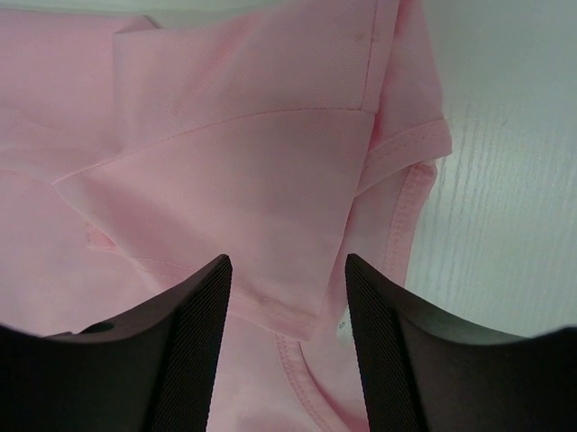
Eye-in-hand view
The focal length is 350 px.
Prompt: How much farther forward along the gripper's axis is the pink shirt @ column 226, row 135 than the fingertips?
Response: Looks like 58 millimetres.

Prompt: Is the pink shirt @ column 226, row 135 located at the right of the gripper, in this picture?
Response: No.

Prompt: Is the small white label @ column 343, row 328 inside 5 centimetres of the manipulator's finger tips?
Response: No.

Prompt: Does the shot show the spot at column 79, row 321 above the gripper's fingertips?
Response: No.

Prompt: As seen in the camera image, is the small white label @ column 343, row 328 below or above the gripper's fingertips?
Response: The small white label @ column 343, row 328 appears below the gripper's fingertips in the camera image.

